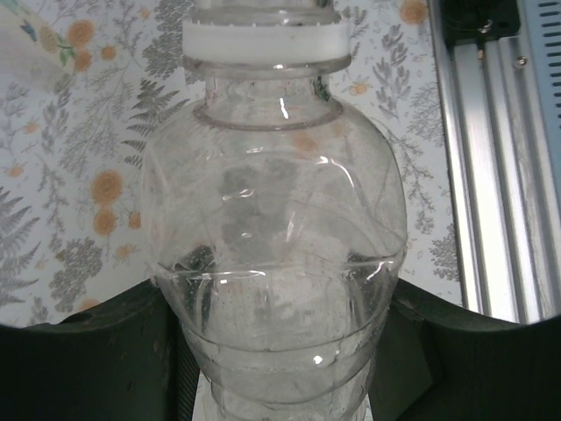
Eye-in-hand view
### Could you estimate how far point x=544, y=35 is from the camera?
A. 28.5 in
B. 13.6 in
B. 13.6 in

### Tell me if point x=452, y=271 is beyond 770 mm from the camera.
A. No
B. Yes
A. No

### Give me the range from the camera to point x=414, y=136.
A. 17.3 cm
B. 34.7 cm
B. 34.7 cm

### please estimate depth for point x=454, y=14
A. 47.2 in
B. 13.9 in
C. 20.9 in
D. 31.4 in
B. 13.9 in

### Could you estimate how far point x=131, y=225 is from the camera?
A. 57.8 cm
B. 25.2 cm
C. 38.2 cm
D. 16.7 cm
C. 38.2 cm

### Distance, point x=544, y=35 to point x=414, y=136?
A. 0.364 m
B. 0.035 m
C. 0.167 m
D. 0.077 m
C. 0.167 m

